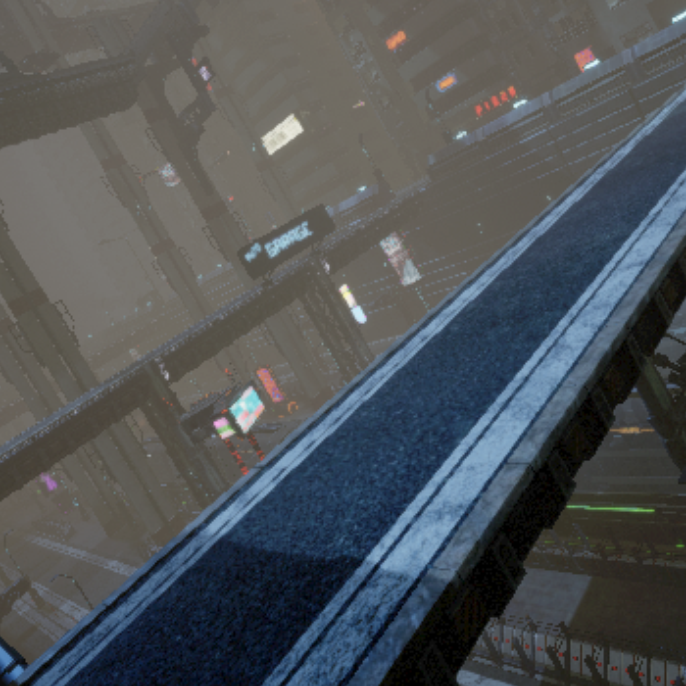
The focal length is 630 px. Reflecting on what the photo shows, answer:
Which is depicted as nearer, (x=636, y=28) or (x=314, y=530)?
(x=314, y=530)

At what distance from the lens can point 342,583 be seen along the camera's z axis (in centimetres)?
579

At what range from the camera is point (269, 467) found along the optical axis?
31.1 feet

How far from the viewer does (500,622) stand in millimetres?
21198

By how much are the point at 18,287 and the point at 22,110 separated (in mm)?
11342

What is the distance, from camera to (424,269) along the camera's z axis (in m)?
55.1

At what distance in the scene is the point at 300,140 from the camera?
7486cm

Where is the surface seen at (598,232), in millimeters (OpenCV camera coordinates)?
(4678, -2046, 11105)

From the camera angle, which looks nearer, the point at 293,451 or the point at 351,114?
the point at 293,451

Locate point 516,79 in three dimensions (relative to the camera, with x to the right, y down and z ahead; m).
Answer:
(15.00, -22.71, 50.59)

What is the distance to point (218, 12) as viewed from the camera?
7111 cm

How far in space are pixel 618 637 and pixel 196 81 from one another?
4149cm

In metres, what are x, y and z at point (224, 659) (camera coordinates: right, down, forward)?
(-0.97, 2.57, 5.78)

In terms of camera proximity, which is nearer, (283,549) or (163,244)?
(283,549)

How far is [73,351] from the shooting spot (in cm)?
4316

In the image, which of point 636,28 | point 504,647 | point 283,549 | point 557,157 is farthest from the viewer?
point 636,28

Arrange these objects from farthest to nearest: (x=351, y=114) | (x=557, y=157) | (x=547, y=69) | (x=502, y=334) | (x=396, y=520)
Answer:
(x=351, y=114)
(x=547, y=69)
(x=557, y=157)
(x=502, y=334)
(x=396, y=520)

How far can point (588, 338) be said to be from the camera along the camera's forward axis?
7.48 m

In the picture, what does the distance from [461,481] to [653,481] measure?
16807mm

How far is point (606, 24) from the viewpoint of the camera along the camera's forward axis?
4549 cm

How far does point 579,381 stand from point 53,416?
32.8 metres

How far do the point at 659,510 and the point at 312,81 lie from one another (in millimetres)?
64823

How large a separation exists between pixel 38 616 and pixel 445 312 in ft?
149
